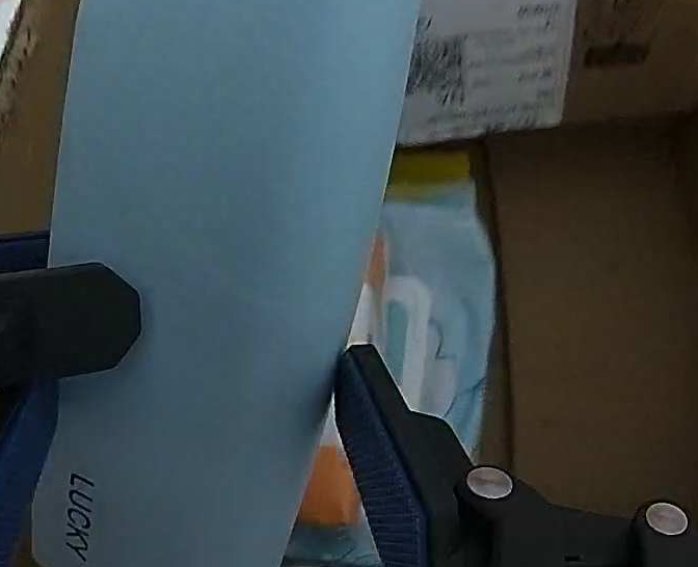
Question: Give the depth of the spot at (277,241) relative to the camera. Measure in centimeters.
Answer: Around 10.0 centimeters.

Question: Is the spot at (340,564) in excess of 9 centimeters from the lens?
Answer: Yep.

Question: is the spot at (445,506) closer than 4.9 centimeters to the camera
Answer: Nope.

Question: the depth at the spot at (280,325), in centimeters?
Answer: About 10.5 centimeters.

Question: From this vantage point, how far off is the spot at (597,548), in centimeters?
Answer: I'd say 7.9 centimeters.

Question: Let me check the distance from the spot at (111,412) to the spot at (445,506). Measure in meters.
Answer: ~0.063 meters

